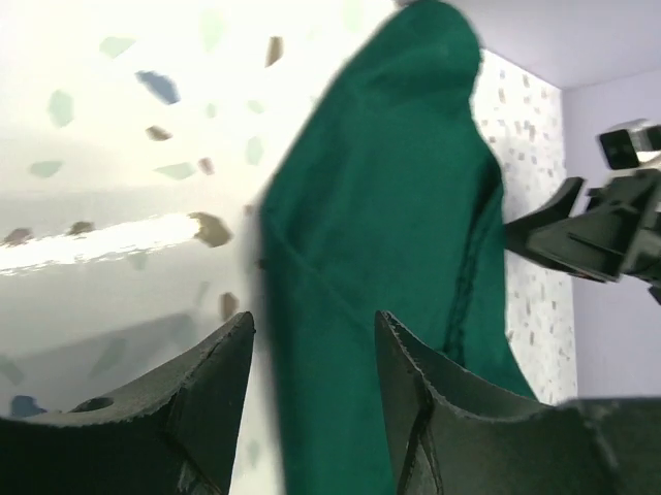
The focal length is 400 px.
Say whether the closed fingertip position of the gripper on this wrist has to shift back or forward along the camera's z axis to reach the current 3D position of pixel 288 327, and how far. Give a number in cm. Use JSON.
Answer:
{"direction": "forward", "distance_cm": 3.4}

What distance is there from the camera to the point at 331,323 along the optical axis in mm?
205

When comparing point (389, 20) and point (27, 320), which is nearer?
point (27, 320)

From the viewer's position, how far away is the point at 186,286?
0.153 m

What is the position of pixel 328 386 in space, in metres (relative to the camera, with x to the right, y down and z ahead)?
(-0.004, 0.070, 0.208)

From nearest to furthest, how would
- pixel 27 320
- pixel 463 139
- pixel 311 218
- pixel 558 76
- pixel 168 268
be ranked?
1. pixel 27 320
2. pixel 168 268
3. pixel 311 218
4. pixel 463 139
5. pixel 558 76

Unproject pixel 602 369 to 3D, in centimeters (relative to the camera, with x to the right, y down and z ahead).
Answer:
(50.1, 22.4, 75.1)

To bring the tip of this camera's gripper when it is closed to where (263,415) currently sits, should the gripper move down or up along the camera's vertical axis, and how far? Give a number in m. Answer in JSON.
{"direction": "down", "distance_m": 0.049}

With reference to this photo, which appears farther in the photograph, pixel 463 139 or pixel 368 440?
pixel 463 139

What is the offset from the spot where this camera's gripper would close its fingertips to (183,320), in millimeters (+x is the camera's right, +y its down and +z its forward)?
(-50, 2, 4)

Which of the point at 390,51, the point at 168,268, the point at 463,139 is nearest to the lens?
the point at 168,268

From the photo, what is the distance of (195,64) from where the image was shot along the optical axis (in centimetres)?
15.7

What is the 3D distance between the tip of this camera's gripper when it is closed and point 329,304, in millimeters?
56

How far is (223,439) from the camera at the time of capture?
103 millimetres

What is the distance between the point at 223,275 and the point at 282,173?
0.056m

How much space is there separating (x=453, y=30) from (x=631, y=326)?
684 millimetres

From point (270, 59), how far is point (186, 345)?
5.21 inches

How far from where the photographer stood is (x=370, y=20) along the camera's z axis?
0.248 meters

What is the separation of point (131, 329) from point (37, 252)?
0.038 meters

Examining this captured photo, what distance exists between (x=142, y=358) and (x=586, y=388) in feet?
2.864

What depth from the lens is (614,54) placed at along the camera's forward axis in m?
0.500

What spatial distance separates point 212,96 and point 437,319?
0.223 m

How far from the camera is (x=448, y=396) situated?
7.4 centimetres

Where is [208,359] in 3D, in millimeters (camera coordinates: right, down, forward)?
(-32, 27, 98)

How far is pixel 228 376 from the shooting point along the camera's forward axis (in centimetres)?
10.8

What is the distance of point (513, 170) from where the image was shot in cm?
46.3
